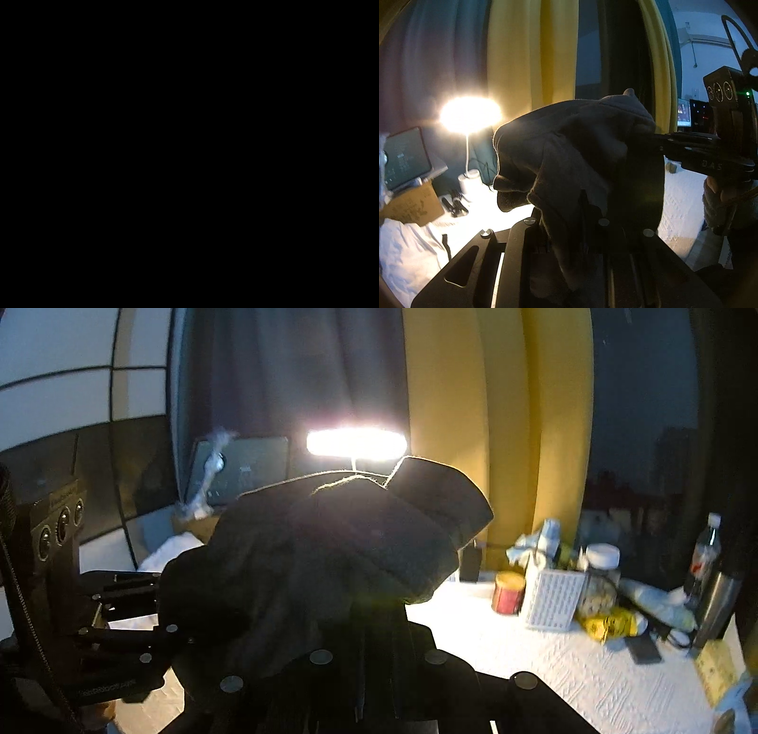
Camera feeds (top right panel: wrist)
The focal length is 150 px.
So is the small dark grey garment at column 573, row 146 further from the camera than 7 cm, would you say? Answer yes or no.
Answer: yes
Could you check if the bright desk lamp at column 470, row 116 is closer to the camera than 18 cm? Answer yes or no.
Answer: no
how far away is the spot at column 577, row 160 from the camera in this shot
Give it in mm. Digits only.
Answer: 101
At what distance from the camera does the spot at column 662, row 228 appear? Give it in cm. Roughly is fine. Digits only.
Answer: 28
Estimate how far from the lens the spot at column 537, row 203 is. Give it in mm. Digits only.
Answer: 78
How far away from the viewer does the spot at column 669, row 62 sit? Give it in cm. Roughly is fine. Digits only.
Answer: 61
